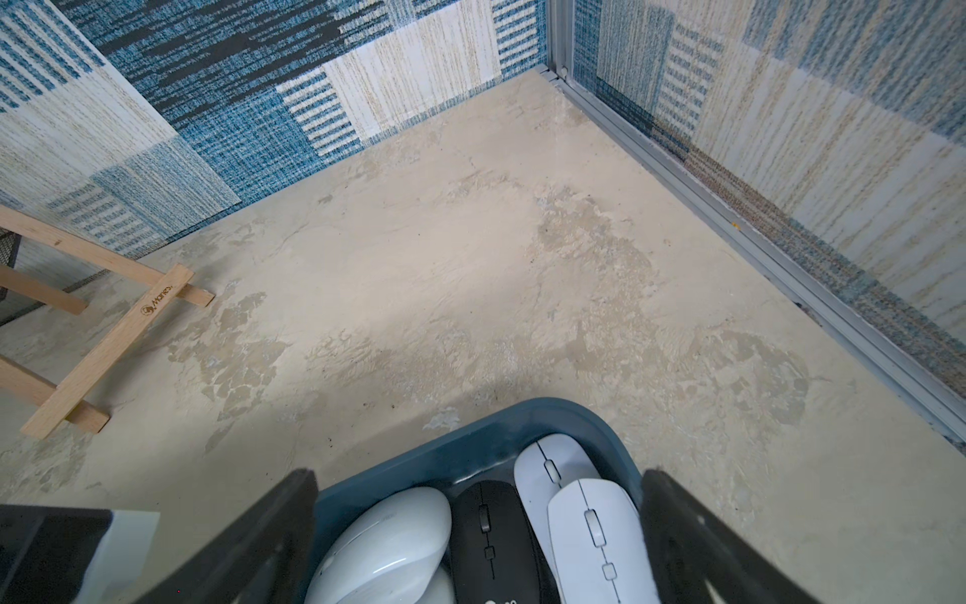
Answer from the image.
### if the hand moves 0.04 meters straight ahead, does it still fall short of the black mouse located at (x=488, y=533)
Yes

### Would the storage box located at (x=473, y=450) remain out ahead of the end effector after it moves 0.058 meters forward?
Yes

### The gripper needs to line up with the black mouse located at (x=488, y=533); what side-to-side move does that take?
0.006 meters to the right

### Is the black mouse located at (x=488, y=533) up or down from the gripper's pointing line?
Down

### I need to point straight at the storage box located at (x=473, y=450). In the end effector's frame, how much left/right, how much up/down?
0.004 meters to the left; 0.116 meters down

